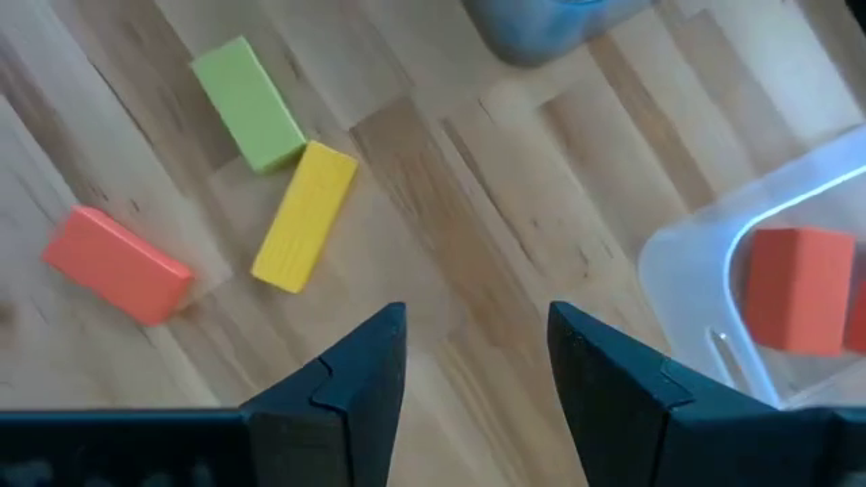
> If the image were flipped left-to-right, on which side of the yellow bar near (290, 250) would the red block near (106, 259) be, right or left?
right
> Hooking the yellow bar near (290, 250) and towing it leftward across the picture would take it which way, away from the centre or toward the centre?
away from the centre
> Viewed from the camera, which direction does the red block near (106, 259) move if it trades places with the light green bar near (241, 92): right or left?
right
